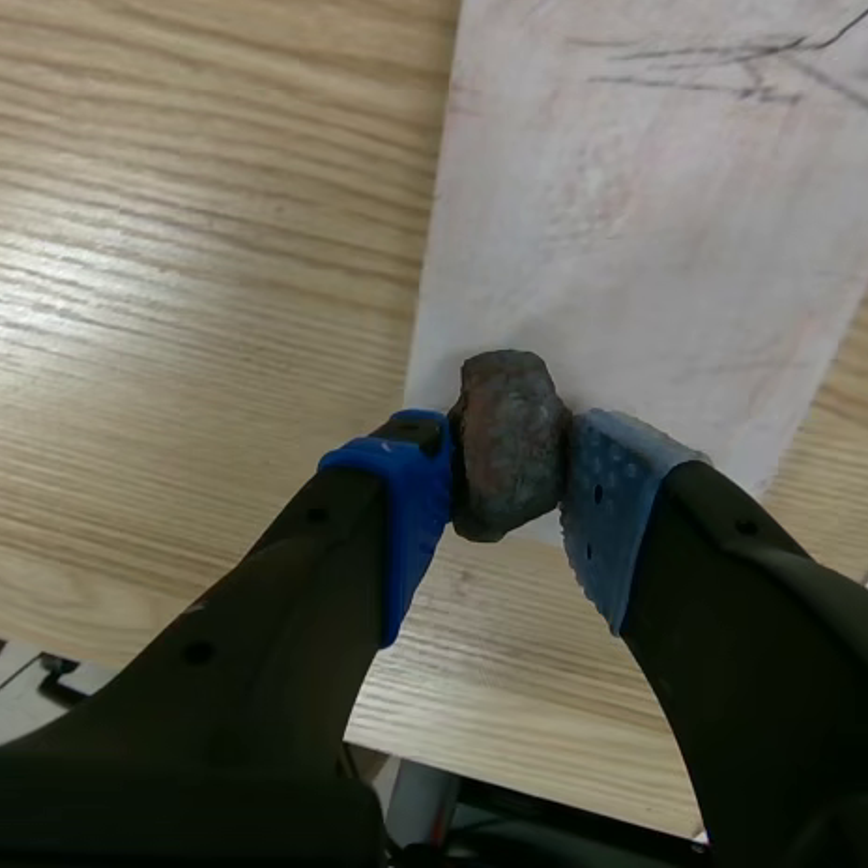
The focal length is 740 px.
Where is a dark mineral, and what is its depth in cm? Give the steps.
Position in the image: (507, 438)
Endpoints: (459, 446), (567, 446)
Span in pixels = 567 − 459 = 108 px
True span ≈ 1.9 cm
Depth = focal length × true span ÷ span in pixels = 740 × 1.9 ÷ 108 = 13.0 cm
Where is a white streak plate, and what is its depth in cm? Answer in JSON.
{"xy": [700, 232], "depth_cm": 9.9}
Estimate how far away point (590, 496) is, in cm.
12.4
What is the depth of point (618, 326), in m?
0.108
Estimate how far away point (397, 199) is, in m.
0.120
